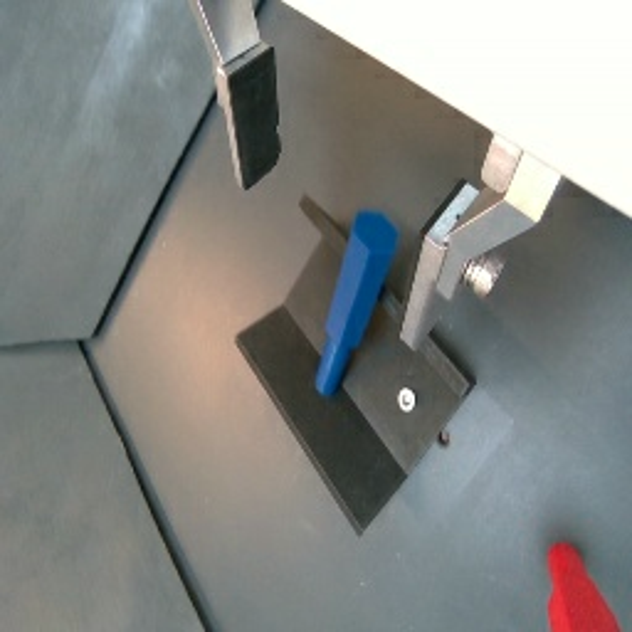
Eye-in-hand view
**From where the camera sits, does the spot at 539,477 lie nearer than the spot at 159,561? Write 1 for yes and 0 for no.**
1

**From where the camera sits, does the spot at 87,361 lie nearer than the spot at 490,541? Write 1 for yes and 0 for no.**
0

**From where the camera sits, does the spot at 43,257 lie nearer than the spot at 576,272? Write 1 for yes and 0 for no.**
0

